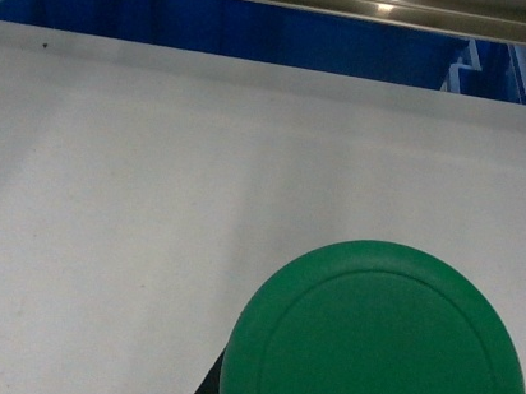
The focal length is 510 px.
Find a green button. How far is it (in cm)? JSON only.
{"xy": [372, 379], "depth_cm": 6.5}
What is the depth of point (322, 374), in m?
0.07
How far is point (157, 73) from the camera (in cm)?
42.1
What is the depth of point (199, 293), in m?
0.30
